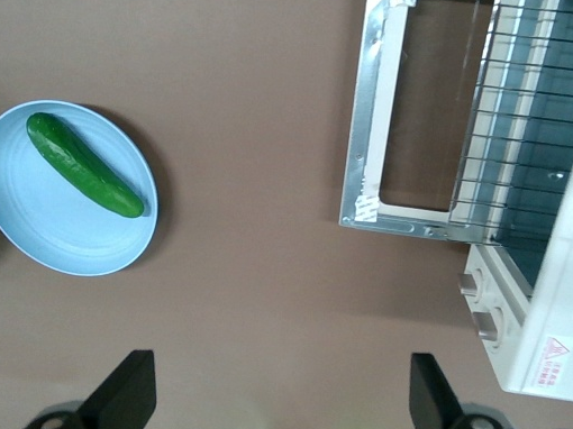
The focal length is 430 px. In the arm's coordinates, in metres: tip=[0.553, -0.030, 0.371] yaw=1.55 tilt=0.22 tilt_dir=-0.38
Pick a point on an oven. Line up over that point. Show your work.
Oven: at (505, 67)
Spot straight below the gripper: (336, 143)
Gap right in the picture ≈ 0.170 m
Gap up in the picture ≈ 0.086 m
Picture right, in the arm's axes = (cos(yaw), sin(yaw)) = (cos(1.55), sin(1.55)) = (0.021, 1.000)
Picture up, in the arm's axes = (-sin(yaw), cos(yaw)) = (-1.000, 0.021)
Move = gap right × picture right + gap up × picture up = 0.170 × (0.021, 1.000) + 0.086 × (-1.000, 0.021) = (-0.082, 0.172) m
Goal = tip + move = (0.553, -0.030) + (-0.082, 0.172) = (0.471, 0.142) m
Distance to move = √((-0.082)² + 0.172²) = 0.191 m
Lined up to begin with (within 0.02 m)? 0.191 ≥ 0.02, so no
